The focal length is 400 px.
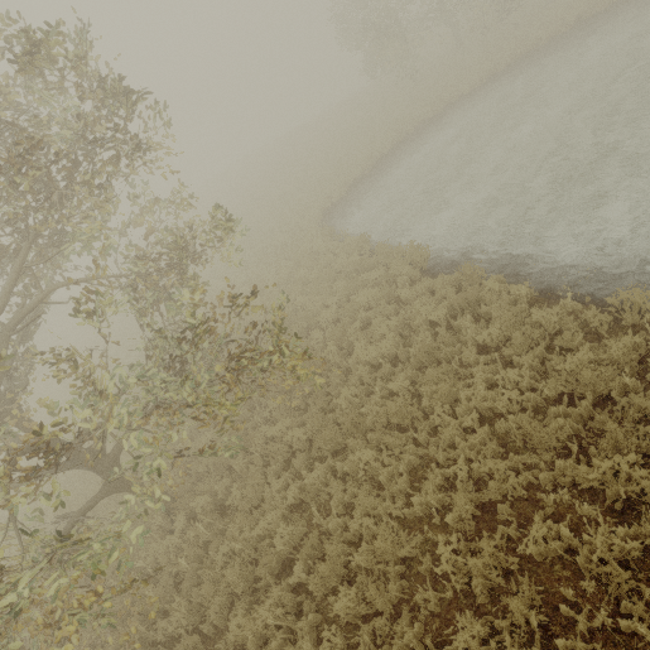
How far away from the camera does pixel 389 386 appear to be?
8700 millimetres

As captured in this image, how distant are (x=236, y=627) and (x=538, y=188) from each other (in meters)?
13.2

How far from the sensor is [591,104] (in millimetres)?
13915

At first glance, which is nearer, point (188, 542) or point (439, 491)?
point (439, 491)

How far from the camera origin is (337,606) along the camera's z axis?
5.91 m

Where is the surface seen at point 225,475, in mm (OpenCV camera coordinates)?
(-2450, 3692, 9862)

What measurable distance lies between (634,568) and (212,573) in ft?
21.9

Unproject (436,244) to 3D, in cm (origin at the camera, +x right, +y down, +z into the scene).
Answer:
(351, -255, 1284)

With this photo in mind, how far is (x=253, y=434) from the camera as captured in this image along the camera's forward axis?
33.7ft

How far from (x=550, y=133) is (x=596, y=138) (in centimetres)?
198

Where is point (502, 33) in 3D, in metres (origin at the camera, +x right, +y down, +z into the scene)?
(10.78, -17.65, 24.75)

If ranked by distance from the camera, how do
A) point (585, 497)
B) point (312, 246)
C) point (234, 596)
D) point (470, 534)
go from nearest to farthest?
point (585, 497), point (470, 534), point (234, 596), point (312, 246)

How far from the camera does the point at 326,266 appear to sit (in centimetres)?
1557

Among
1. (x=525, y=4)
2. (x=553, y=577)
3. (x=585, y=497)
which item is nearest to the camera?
(x=553, y=577)

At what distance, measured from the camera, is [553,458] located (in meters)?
6.25

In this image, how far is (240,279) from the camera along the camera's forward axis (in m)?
18.5

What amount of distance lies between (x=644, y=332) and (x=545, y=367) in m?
1.58

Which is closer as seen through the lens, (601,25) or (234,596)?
(234,596)

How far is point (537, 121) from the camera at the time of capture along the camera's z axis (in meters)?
15.2

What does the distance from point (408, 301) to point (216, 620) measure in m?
8.38

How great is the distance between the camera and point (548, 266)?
945cm

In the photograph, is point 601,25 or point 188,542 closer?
point 188,542

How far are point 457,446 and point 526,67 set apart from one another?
20.1 meters
